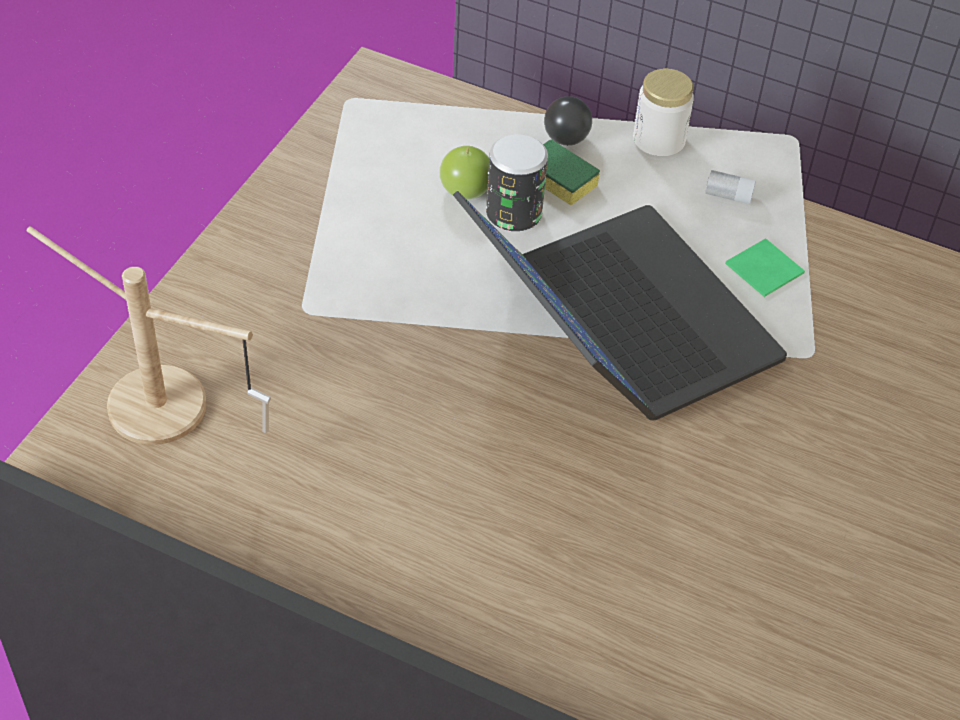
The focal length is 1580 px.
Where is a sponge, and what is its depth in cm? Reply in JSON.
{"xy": [568, 174], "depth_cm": 209.3}
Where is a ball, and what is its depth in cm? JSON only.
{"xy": [568, 120], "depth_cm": 212.3}
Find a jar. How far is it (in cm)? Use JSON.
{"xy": [663, 112], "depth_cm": 210.1}
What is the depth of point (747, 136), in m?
2.202
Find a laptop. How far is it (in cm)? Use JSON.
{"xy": [642, 309], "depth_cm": 196.3}
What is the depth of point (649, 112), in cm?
211.2
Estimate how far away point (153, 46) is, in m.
3.364
